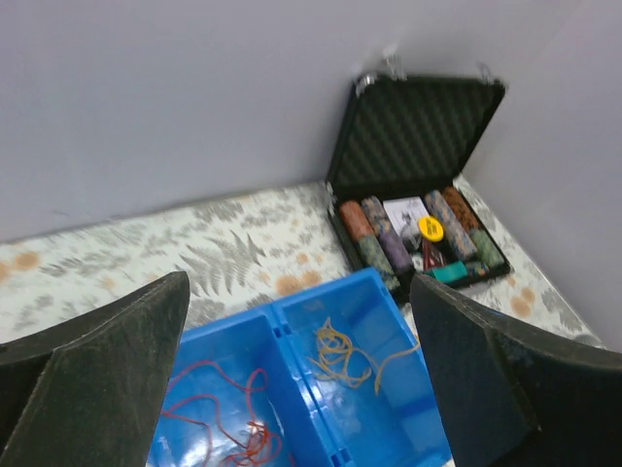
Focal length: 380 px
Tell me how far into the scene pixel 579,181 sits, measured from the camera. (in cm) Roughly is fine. It's roughly 70 cm from the lens.
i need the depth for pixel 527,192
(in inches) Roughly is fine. About 31 in.
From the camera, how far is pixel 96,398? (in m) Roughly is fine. I'd say 0.08 m.
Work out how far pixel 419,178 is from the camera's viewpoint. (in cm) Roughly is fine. Pixel 419,178 sits about 73 cm away.
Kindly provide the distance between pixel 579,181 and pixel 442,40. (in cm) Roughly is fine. Just about 38 cm.
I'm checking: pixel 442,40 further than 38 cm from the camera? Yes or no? Yes.
